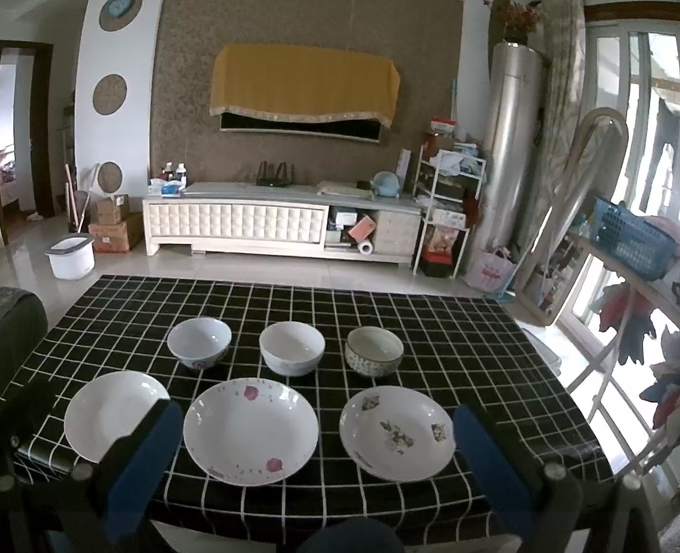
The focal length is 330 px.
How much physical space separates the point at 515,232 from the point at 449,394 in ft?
6.484

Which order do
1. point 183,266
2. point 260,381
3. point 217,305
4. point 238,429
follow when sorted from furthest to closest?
point 183,266
point 217,305
point 260,381
point 238,429

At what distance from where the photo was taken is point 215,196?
176.7 centimetres

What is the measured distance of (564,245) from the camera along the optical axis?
2.146 meters

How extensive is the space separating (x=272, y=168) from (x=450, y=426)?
195.9 cm

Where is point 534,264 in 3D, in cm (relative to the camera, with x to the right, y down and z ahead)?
(135.9, -11.5, 197.3)

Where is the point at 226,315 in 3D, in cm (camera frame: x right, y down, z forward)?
(-24.3, 8.0, 65.8)

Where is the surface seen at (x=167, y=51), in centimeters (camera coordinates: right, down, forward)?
(-109.9, -154.5, 153.4)

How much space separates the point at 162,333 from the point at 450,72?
7.459ft

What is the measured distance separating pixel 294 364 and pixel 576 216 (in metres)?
2.624

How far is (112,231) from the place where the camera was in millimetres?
1731

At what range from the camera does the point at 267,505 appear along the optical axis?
308mm

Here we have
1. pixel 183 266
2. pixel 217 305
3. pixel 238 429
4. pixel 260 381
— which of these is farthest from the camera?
pixel 183 266

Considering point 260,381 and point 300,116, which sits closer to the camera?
point 260,381

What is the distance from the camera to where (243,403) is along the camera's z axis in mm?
442

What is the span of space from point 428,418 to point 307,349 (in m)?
0.242

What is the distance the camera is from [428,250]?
2010 mm

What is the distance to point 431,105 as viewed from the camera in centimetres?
192.8

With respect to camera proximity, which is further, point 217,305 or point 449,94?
point 449,94

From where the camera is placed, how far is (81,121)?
1589mm

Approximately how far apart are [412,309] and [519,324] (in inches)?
49.61

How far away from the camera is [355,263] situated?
2.058 m

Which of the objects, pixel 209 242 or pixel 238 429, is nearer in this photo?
pixel 238 429
